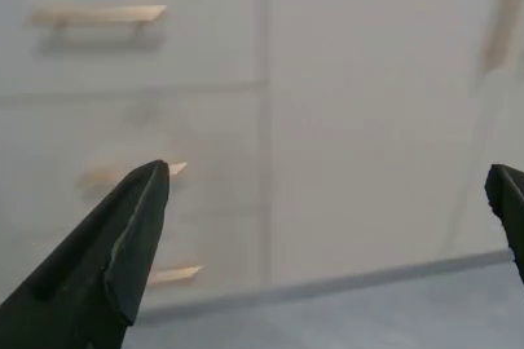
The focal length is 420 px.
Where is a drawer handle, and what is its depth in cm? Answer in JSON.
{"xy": [139, 13], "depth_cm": 53.6}
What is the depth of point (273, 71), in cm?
63.3
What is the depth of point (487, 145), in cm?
83.8
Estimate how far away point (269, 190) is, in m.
0.755
